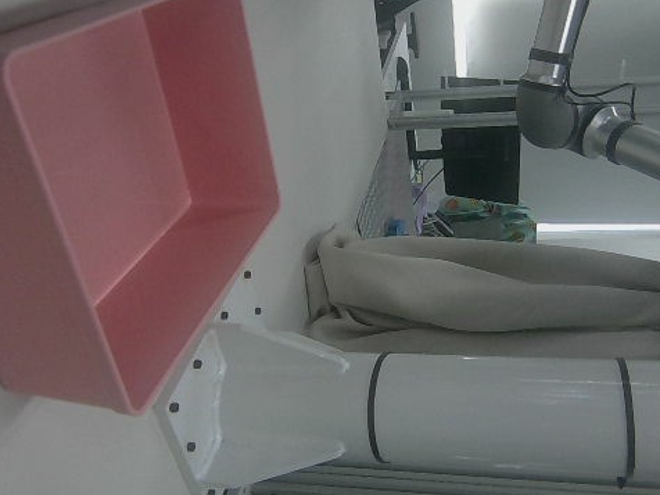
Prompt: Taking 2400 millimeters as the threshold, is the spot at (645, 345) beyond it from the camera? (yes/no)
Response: No.

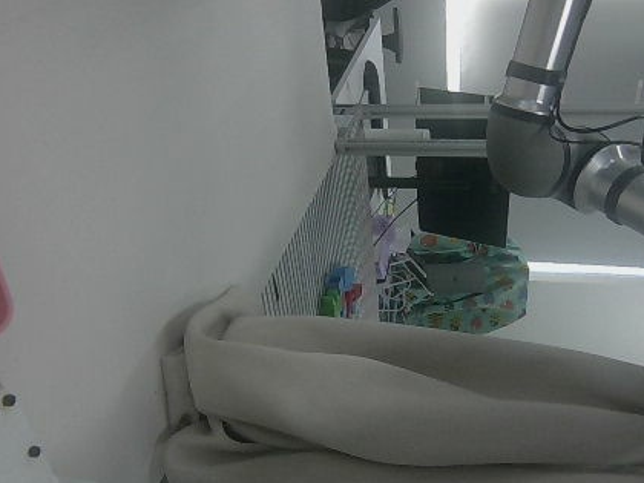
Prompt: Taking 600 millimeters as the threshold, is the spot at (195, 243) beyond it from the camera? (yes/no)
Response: Yes.

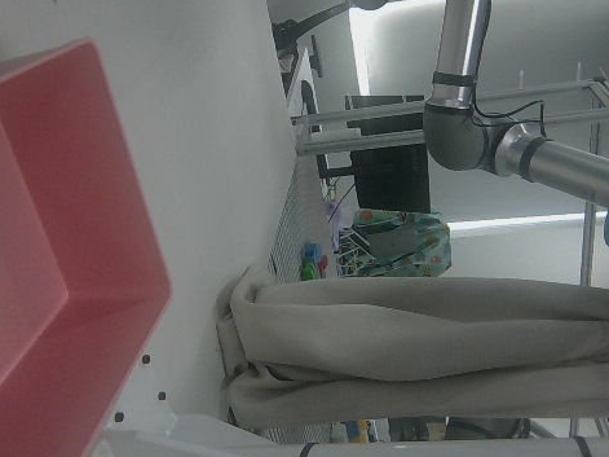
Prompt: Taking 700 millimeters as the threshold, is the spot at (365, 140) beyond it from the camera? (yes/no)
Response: Yes.

